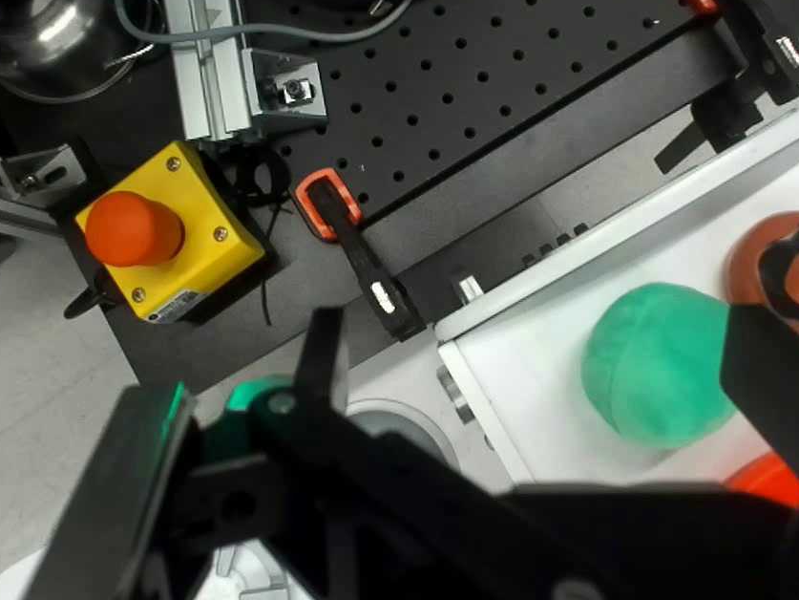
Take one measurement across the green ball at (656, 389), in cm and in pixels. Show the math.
Physical span ≈ 6.3 cm
Endpoints: (649, 284), (661, 449)
Span in the image = √((661 − 649)² + (449 − 284)²) = 165 px
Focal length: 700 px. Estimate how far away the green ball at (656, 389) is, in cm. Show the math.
Distance = focal length × physical span / span in the image = 700 × 6.3 / 165 = 26.7 cm
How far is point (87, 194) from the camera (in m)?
0.451
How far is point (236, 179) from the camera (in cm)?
44.4
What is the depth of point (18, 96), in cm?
46.1
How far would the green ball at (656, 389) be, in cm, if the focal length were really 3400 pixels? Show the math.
Distance = focal length × physical span / span in the image = 3400 × 6.3 / 165 = 129.8 cm
